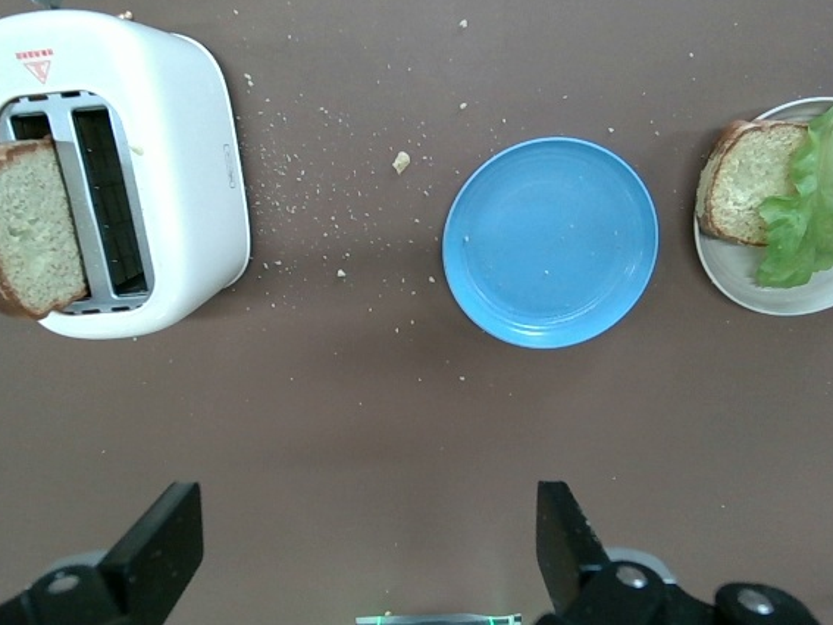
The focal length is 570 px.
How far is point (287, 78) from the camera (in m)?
0.51
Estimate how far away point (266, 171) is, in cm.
53.2
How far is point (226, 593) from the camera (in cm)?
66.4
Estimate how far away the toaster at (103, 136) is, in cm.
37.1
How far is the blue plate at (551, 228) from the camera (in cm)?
52.2
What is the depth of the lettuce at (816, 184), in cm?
49.7
